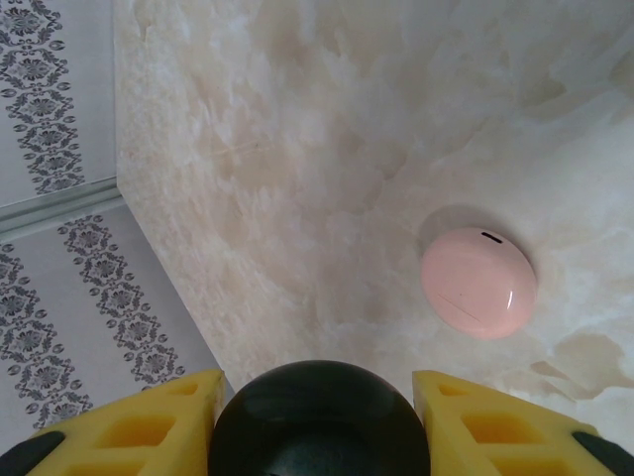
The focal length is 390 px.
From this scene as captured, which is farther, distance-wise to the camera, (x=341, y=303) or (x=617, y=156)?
(x=341, y=303)

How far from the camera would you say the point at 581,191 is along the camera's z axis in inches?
5.25

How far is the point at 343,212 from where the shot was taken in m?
0.233

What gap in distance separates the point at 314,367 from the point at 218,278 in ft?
1.232

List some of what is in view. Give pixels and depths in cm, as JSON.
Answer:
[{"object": "black case", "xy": [319, 436], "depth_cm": 7.2}, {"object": "pink case", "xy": [479, 283], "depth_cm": 15.6}]

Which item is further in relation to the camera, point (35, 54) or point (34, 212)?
point (34, 212)

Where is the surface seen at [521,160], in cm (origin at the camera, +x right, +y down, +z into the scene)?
(7.6, -3.1, 14.4)

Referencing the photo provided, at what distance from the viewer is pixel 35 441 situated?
61 mm

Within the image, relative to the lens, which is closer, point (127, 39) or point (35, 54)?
point (127, 39)

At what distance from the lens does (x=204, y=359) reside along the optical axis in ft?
2.144

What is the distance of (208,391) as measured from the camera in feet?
0.261

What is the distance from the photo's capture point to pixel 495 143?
149 millimetres

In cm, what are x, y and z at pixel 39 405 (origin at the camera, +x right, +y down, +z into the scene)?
(-39.0, 22.8, 54.0)

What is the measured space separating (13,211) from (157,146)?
1.150 ft

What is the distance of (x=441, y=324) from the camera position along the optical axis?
208 millimetres

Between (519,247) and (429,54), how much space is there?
8.6 cm

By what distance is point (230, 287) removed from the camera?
0.423 meters
